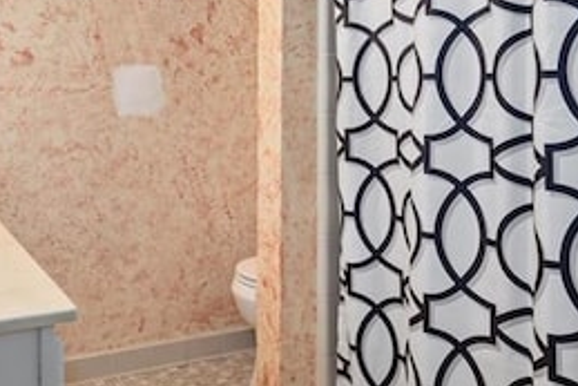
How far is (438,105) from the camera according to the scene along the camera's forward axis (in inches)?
52.9

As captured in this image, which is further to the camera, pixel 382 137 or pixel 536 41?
pixel 382 137

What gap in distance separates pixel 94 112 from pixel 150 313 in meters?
0.82

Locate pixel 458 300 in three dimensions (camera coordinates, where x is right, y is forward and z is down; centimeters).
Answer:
(32, 139, 20)

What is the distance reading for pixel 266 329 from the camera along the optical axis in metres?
1.78

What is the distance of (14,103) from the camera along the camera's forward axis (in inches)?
85.2

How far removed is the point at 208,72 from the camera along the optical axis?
256 centimetres

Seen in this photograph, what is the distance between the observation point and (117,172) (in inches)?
95.2

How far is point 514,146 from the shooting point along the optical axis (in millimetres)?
1245

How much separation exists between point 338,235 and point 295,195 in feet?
0.51

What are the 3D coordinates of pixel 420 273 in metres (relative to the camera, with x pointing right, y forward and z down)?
(0.26, 1.43, 0.15)

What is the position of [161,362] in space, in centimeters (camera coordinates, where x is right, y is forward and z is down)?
(-51, 260, 65)

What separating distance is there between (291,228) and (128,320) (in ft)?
3.65

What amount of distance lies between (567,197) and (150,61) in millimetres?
1699

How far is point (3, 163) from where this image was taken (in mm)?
2181

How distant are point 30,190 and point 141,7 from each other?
0.81m

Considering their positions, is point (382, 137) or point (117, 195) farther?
point (117, 195)

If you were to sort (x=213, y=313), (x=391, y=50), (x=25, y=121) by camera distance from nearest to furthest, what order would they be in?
(x=391, y=50)
(x=25, y=121)
(x=213, y=313)

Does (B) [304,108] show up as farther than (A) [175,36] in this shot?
No

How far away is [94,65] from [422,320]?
150 cm

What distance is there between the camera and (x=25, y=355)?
3.13 ft

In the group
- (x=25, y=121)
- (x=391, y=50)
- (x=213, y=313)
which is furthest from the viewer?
(x=213, y=313)

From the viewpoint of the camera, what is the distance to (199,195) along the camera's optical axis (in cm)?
262
